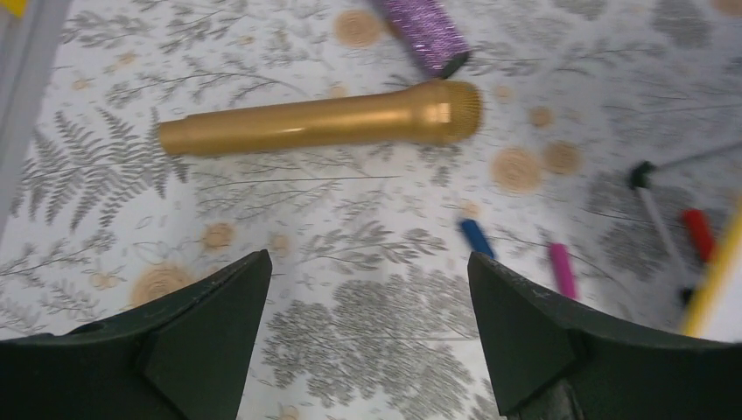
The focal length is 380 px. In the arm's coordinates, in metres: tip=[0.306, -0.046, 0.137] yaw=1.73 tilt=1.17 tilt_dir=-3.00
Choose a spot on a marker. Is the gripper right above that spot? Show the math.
Marker: pixel (557, 248)
Spot straight below the gripper: (359, 291)
Offset right in the picture ~ 0.147 m
Offset up in the picture ~ 0.031 m
Picture right, in the arm's axes = (cos(yaw), sin(yaw)) = (cos(1.73), sin(1.73)) = (-0.159, 0.987)
Picture up, in the arm's axes = (-sin(yaw), cos(yaw)) = (-0.987, -0.159)
Move = offset right * picture right + offset up * picture up = 0.147 * (-0.159, 0.987) + 0.031 * (-0.987, -0.159) = (-0.054, 0.140) m
Goal = tip + move = (0.306, -0.046) + (-0.054, 0.140) = (0.252, 0.094) m
Distance to move = sqrt((-0.054)**2 + 0.140**2) = 0.150 m
Lined up (within 0.02 m)? 0.150 >= 0.02, so no
